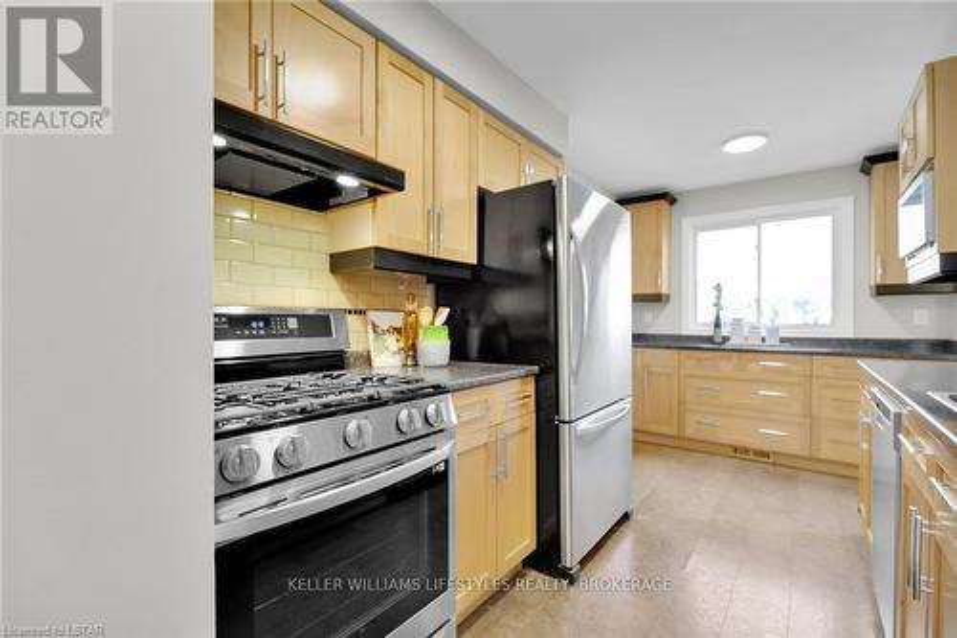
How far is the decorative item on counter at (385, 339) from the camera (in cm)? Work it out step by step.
Edges: (385, 310), (385, 369)
True span ≈ 26.8 cm
Span in the image = 369 - 310 = 59 px
Focal length ≈ 450 px
Distance from the camera = focal length * true span / span in the image = 450 * 26.8 / 59 = 204.4 cm
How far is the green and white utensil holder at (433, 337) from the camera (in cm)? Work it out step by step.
Edges: (439, 306), (439, 367)
True span ≈ 27.7 cm
Span in the image = 367 - 306 = 61 px
Distance from the camera = focal length * true span / span in the image = 450 * 27.7 / 61 = 204.3 cm
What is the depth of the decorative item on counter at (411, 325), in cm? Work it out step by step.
Edges: (411, 293), (409, 366)
True span ≈ 34.9 cm
Span in the image = sqrt((411 - 409)^2 + (366 - 293)^2) = 73 px
Distance from the camera = focal length * true span / span in the image = 450 * 34.9 / 73 = 215.1 cm
